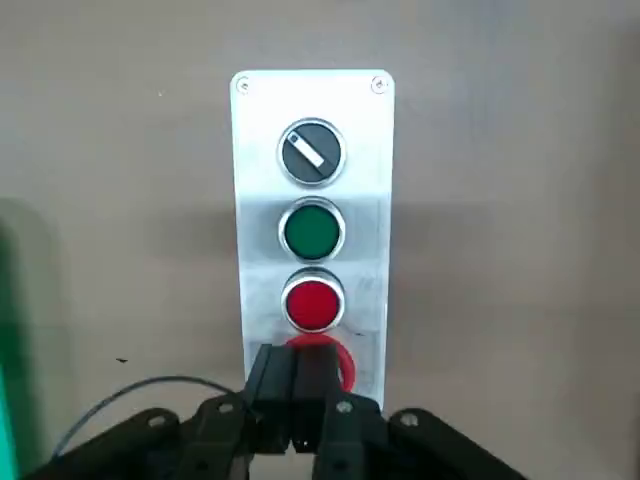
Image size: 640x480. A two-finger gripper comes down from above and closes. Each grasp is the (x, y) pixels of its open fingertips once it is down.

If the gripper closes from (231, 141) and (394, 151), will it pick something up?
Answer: Yes

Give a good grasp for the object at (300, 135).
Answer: [[261, 182], [364, 124]]

